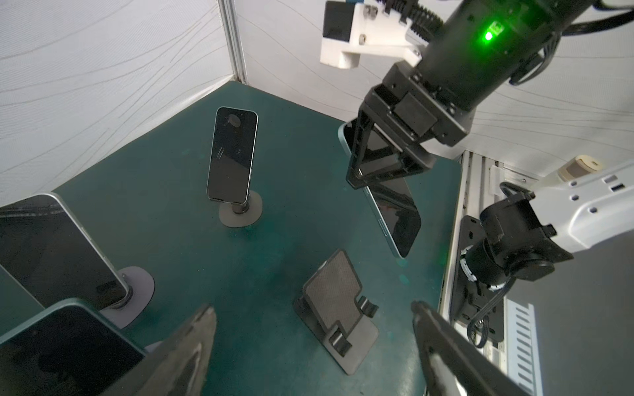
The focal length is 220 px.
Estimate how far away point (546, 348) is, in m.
0.314
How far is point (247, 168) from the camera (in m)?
0.365
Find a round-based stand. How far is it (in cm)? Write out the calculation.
Location: (234, 220)
Edge pixels: (220, 220), (262, 203)
Size in pixels = sqrt((262 - 220)^2 + (220 - 203)^2) = 45 px
True size: about 8.2 cm
Distance = focal length * true size / size in pixels = 220 * 8.2 / 45 = 40.1 cm
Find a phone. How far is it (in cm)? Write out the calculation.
Location: (236, 122)
Edge pixels: (211, 152), (252, 158)
Size in pixels = sqrt((252 - 211)^2 + (158 - 152)^2) = 41 px
True size: about 6.9 cm
Distance = focal length * true size / size in pixels = 220 * 6.9 / 41 = 37.0 cm
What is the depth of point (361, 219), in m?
0.429
